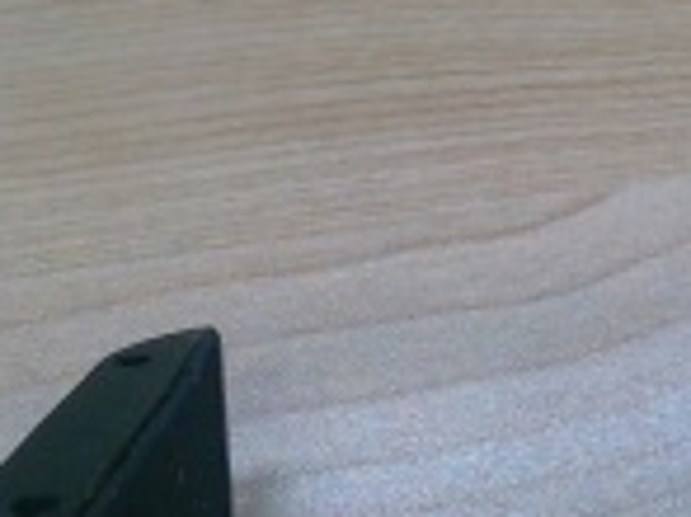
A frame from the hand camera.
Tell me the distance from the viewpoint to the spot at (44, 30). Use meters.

about 0.154 metres

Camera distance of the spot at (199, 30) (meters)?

about 0.152 metres

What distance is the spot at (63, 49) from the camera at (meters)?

about 0.151 metres

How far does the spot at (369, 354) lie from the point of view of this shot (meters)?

about 0.120 metres

